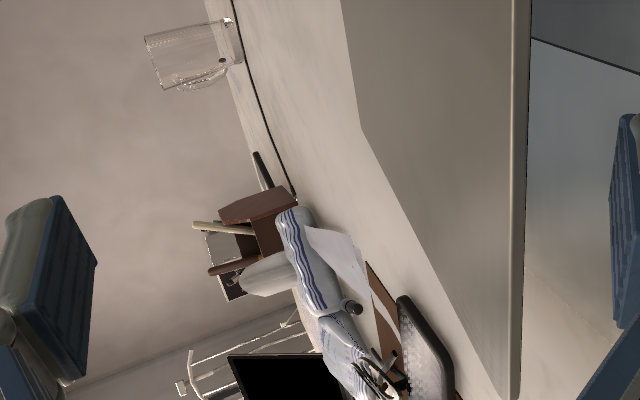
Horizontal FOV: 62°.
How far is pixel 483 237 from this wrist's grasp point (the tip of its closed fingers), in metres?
0.04

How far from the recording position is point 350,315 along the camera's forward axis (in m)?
0.69

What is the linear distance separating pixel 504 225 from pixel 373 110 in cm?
15.5

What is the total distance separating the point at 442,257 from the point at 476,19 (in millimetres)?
104

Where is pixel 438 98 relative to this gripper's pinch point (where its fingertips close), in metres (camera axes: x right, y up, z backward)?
(0.032, 0.028, -0.024)

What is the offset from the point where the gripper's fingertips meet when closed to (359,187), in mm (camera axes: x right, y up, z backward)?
(31, 10, -317)

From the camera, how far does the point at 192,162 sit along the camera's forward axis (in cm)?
369.6

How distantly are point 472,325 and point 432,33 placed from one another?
95 millimetres

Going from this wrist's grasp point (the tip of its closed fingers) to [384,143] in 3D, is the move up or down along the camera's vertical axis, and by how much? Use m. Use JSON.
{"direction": "up", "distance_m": 0.027}

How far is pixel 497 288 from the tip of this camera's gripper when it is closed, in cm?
5.3

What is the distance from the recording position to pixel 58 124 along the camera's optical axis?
3301 millimetres

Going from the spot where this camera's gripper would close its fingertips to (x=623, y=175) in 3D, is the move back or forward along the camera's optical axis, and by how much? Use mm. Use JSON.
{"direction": "back", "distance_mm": 29}

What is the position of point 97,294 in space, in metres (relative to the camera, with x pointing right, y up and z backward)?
(-1.649, -0.700, -3.917)

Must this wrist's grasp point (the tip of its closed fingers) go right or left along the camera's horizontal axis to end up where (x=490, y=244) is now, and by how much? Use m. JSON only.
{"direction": "right", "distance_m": 0.042}

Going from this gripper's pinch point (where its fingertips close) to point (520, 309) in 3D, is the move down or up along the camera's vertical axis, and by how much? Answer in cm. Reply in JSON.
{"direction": "down", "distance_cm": 2.9}

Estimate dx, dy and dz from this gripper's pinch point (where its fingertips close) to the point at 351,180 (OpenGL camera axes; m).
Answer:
(0.025, 0.016, -0.334)

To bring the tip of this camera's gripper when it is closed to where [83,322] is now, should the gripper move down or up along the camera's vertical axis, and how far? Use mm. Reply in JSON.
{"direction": "down", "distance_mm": 28}

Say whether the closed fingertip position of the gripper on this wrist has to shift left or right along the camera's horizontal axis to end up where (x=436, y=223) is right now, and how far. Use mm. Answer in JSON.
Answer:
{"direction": "right", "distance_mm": 40}

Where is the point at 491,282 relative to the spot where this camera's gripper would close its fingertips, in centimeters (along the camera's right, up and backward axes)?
(4.5, -2.3, -1.7)

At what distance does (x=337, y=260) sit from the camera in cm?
59.9
